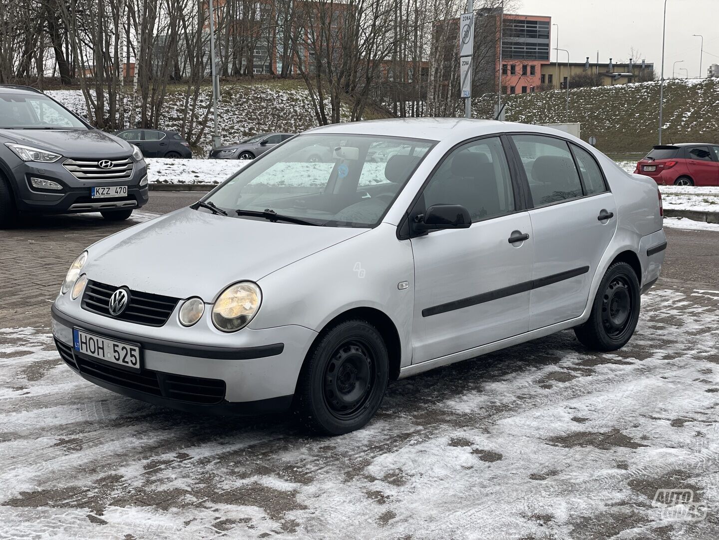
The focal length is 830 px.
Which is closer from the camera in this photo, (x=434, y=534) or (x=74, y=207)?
(x=434, y=534)

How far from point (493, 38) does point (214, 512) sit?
172 ft

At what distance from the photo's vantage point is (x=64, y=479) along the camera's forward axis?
138 inches

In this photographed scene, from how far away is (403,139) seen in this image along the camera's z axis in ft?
16.1

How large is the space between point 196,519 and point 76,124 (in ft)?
31.6

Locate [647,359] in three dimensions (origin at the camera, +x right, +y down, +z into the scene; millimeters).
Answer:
(1949, 607, 5641)

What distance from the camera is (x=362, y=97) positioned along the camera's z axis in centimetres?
3472

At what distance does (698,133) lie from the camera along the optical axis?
194 feet

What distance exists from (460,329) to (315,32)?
102ft

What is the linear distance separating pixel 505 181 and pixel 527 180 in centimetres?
21

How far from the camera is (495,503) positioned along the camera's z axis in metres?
3.37

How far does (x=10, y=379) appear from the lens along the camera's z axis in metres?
4.88

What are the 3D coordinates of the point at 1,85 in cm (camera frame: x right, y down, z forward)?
(-523, -270, 1217)

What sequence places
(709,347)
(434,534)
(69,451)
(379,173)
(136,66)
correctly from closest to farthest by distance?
(434,534) → (69,451) → (379,173) → (709,347) → (136,66)

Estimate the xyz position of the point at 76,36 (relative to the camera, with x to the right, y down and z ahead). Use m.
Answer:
(-10.42, -8.58, 30.69)

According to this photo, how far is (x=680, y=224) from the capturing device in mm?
14531

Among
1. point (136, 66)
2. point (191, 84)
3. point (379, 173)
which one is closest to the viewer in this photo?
point (379, 173)

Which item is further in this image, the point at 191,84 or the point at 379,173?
the point at 191,84

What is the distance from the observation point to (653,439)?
412 cm

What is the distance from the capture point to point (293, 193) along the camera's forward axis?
4875 mm

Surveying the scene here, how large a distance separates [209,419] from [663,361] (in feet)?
10.1

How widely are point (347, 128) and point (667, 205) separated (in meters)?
12.5

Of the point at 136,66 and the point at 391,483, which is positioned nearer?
the point at 391,483
